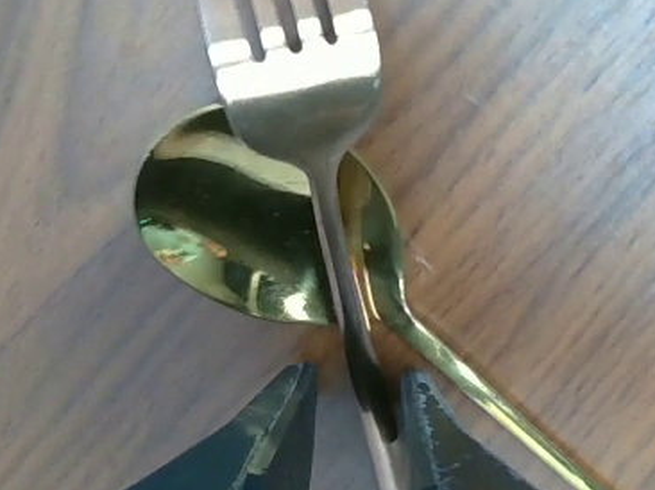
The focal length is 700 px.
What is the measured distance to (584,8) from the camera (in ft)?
0.400

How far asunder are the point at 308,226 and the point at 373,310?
22 millimetres

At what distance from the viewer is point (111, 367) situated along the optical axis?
0.155 meters

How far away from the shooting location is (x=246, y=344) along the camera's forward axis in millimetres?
149

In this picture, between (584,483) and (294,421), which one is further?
(584,483)

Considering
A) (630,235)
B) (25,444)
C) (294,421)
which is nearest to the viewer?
(294,421)

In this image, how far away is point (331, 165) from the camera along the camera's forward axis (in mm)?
130

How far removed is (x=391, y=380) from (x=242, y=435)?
5.2 centimetres

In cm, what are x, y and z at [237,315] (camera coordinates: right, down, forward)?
(-1.9, 1.5, 14.8)

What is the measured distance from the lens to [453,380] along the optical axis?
146 mm

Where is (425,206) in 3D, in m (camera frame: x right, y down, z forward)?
(0.019, -0.007, 0.136)

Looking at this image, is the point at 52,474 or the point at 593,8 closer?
the point at 593,8

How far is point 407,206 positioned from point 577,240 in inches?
1.36

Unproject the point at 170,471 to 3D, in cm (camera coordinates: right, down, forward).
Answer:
(-2.0, 2.9, 9.0)

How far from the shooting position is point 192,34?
13.2 cm

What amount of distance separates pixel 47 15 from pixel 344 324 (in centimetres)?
8.0

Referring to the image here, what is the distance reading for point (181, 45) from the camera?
0.132m

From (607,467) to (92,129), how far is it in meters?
0.130

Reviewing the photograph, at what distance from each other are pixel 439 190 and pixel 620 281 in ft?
0.136

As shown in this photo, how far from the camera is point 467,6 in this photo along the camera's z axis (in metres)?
0.125

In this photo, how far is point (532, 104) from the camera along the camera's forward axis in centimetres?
12.8

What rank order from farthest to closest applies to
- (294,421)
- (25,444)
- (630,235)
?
(25,444), (630,235), (294,421)

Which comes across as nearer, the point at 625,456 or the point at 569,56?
the point at 569,56
